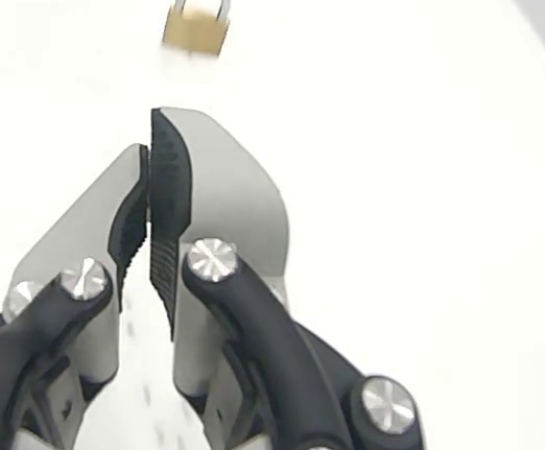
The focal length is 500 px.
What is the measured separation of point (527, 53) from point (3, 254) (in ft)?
1.50

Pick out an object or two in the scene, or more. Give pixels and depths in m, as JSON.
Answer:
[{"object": "lock", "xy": [196, 25], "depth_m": 0.335}]

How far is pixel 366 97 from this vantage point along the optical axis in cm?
38.0

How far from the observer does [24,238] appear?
9.38 inches

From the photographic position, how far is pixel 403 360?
285 millimetres

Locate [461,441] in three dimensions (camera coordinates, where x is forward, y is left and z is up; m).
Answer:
(0.274, -0.085, -0.097)

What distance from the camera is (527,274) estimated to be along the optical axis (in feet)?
1.13

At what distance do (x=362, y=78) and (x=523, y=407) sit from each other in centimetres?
22.5

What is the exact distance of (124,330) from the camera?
235 millimetres

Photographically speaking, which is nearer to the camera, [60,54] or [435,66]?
[60,54]

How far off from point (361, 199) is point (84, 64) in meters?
0.20

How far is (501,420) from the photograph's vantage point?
28.8 cm

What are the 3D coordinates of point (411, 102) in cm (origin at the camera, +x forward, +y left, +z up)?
(39.2, -10.1, 9.1)

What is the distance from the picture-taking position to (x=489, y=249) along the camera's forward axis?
0.34 m

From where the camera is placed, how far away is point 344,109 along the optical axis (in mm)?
366

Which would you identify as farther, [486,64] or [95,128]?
[486,64]

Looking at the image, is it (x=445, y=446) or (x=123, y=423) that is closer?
(x=123, y=423)

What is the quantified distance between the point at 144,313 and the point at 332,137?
0.18 meters
